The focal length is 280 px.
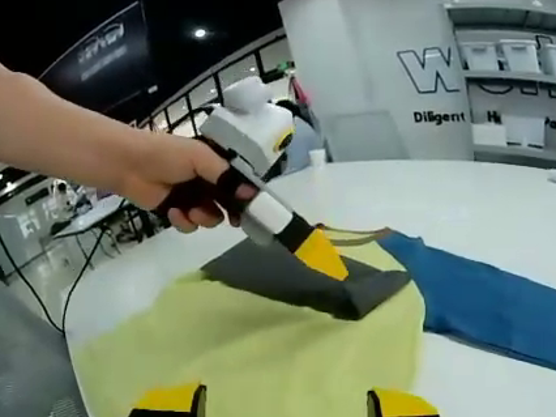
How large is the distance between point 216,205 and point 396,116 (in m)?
2.71

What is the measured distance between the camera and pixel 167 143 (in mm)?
216

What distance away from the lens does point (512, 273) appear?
227 mm

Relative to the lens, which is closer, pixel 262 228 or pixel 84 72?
pixel 262 228

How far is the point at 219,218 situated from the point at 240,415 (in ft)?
0.56

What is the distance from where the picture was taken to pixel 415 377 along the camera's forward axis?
151 mm

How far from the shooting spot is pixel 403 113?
2.42 meters

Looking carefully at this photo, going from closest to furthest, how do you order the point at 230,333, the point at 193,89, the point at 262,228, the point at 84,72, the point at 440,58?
the point at 262,228
the point at 230,333
the point at 84,72
the point at 440,58
the point at 193,89

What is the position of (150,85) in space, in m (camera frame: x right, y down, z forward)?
(-0.369, -0.383, 0.706)

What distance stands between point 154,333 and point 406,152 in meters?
1.46

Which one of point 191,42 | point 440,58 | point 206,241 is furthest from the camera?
point 191,42

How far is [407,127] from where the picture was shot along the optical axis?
2.45m

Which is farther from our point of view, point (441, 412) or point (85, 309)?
point (85, 309)

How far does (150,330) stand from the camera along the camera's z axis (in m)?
0.29

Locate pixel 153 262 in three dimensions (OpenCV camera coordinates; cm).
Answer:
(-26.6, 10.5, 53.8)

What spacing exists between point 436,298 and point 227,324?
0.719 feet

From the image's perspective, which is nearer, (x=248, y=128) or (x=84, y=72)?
(x=248, y=128)

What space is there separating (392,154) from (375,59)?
5.364 ft

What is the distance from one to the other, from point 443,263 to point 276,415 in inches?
10.05

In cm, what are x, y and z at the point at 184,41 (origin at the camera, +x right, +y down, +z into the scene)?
(-138.9, -265.3, 353.2)

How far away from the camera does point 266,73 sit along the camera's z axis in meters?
3.89

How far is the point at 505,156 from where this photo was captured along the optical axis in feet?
5.55

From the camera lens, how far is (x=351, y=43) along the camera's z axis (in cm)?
232.3
